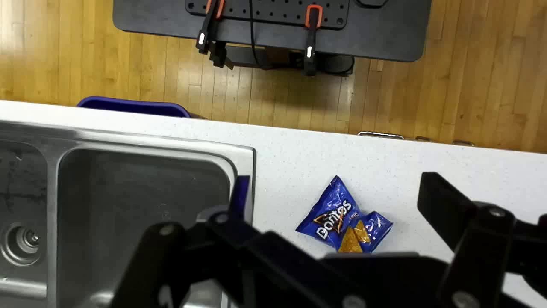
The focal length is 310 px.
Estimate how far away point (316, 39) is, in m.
0.586
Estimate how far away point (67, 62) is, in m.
1.491
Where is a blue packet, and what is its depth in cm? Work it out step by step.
Pixel: (329, 223)
Edge pixels: (316, 202), (375, 247)
Apparent size = sqrt((375 - 316)^2 + (247 - 202)^2) = 74 px
Real size ≈ 12.7 cm
Distance = focal length * real size / apparent size = 310 * 12.7 / 74 = 53.2 cm
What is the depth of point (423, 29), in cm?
57.2
